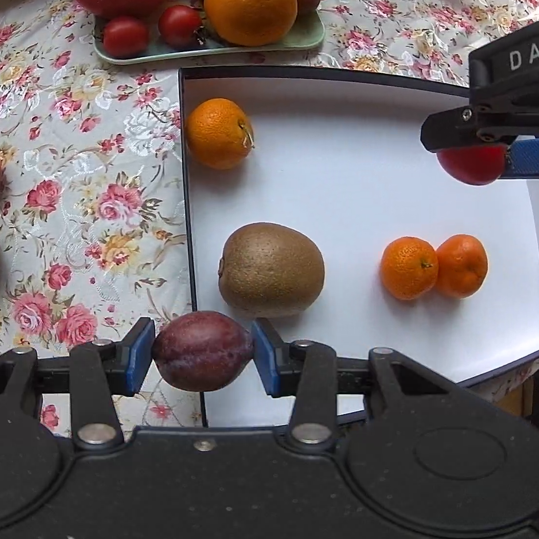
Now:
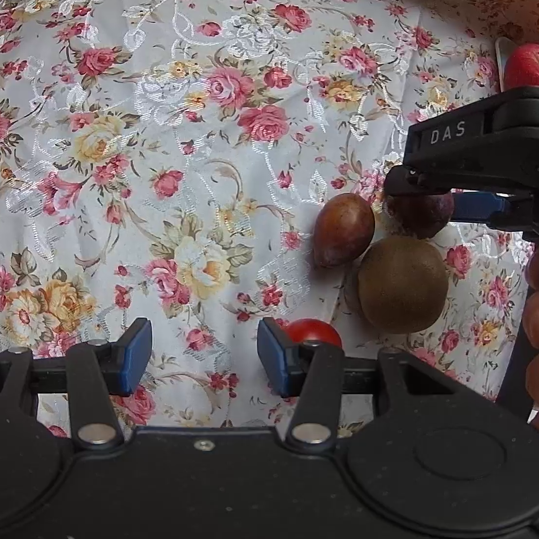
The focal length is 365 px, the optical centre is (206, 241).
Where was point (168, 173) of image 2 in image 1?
out of view
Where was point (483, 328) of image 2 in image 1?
[108, 246]
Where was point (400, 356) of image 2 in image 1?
on the gripper
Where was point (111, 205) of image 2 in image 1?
out of view
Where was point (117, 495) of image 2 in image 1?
on the gripper
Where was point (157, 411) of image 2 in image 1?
out of view
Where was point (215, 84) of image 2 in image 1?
out of view
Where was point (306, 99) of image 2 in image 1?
out of view
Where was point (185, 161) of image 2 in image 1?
out of view
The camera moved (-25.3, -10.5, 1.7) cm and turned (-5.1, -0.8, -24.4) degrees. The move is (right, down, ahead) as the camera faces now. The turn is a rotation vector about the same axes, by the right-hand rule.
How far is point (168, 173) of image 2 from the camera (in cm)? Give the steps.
Same point in image 1: out of view, so can't triangulate
Estimated depth ≈ 19.3 cm
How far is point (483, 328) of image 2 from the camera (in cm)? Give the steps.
Same point in image 1: (108, 246)
Lens distortion: too large to triangulate
Estimated depth ≈ 20.4 cm
